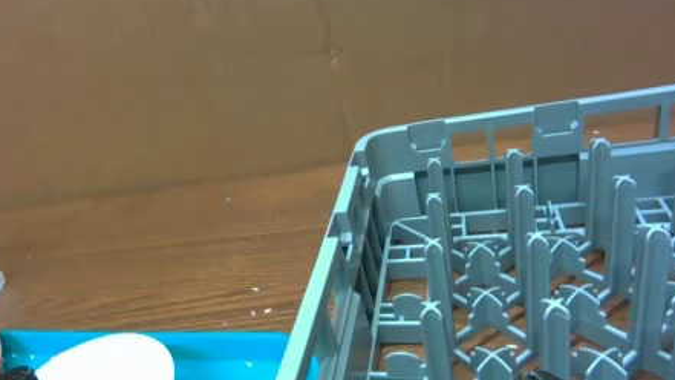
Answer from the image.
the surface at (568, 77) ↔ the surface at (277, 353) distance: 16.9 inches
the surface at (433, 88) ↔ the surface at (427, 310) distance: 16.0 inches
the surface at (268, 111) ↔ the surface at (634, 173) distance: 15.6 inches
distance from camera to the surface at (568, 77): 22.2 inches
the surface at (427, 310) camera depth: 8.9 inches
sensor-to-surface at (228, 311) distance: 16.2 inches
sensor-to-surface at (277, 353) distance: 13.5 inches
